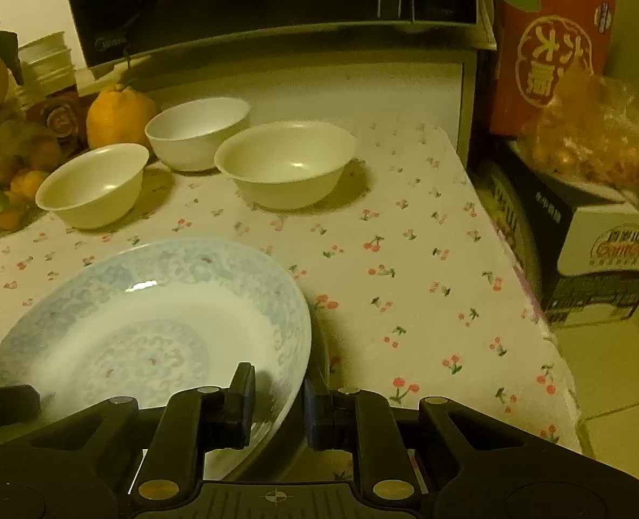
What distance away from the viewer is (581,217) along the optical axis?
17.49 inches

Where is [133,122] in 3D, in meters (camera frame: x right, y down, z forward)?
(-0.193, -0.148, 0.374)

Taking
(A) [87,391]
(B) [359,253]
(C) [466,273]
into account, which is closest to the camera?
(A) [87,391]

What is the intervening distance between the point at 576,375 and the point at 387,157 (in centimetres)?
47.0

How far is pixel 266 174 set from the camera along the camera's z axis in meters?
0.357

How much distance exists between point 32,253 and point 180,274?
0.709ft

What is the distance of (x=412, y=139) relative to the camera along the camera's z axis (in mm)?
406

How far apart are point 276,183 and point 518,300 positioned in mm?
182

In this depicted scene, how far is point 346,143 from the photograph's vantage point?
0.329m

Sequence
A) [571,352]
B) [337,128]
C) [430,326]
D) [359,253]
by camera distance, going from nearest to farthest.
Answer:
[430,326] → [359,253] → [337,128] → [571,352]

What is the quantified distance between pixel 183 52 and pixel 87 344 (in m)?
0.410

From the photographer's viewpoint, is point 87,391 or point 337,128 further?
point 337,128

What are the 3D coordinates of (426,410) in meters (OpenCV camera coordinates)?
(0.025, 0.034, 0.085)

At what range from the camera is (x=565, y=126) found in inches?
18.90

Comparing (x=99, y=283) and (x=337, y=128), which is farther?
(x=337, y=128)

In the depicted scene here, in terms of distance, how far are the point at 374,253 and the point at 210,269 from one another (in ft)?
0.402

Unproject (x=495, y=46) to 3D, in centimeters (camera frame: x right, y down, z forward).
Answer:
(22.6, -26.6, 41.8)

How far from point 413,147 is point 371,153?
4.4cm

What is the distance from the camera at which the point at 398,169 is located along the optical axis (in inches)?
14.34

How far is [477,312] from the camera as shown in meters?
0.228

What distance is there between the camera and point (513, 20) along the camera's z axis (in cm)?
47.1

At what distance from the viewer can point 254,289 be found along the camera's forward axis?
7.21 inches

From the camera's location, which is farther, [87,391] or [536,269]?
[536,269]
